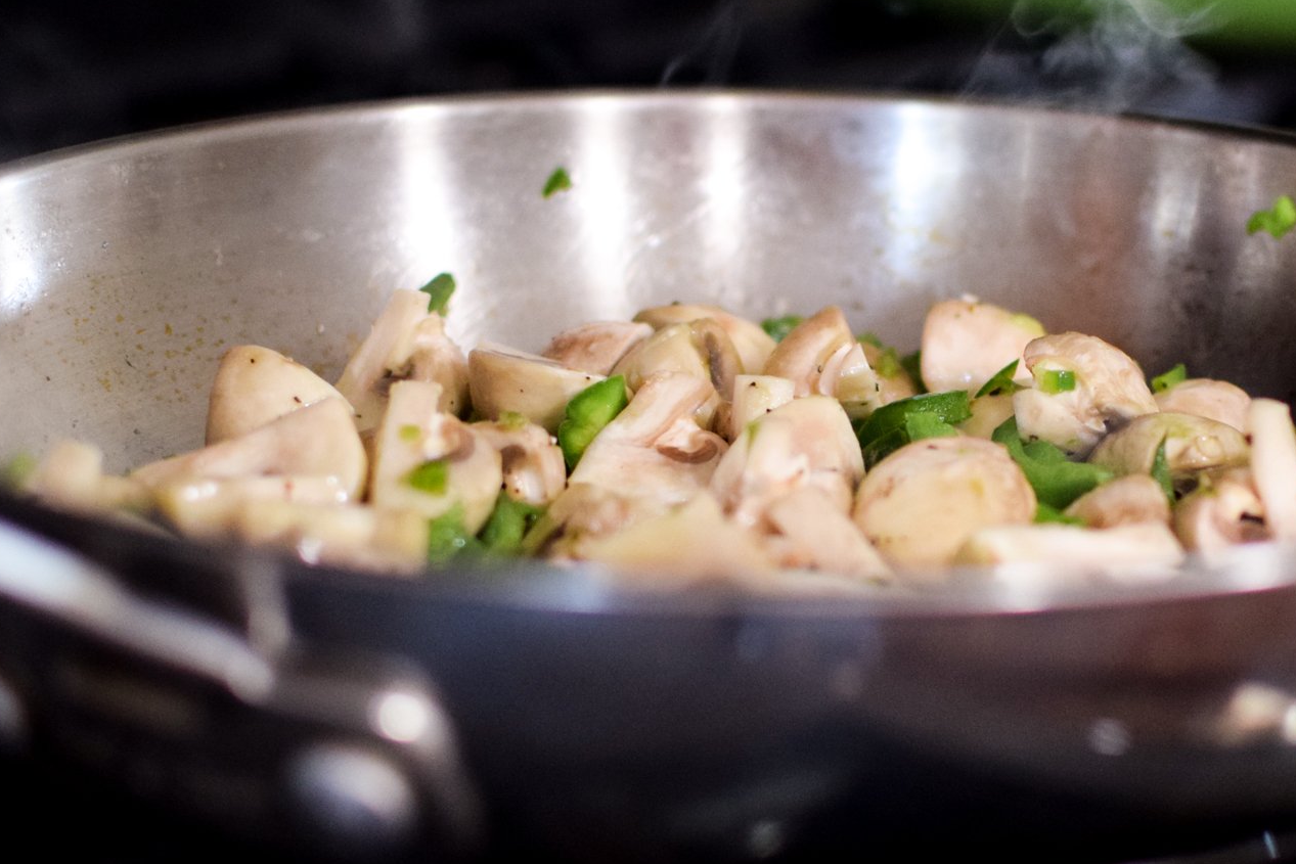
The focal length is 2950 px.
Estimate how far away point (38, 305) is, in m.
0.476
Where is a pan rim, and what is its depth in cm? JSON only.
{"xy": [922, 602], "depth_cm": 32.6}
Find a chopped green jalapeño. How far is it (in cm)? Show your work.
Position in the image: (1049, 468)
Opposite edges: (991, 435), (1087, 491)
Apparent size = √((1087 - 991)² + (491 - 435)²) = 111 px
Actual size ≈ 1.7 cm
Distance = focal length · actual size / apparent size = 2950 · 1.7 / 111 = 45.2 cm
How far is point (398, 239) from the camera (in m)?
0.529
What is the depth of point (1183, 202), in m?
0.519
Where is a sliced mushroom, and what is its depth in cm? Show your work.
Position in the image: (1077, 549)
Opposite edges: (962, 547), (1183, 553)
Apparent size = √((1183 - 962)² + (553 - 547)²) = 221 px
Actual size ≈ 3.1 cm
Distance = focal length · actual size / apparent size = 2950 · 3.1 / 221 = 41.4 cm
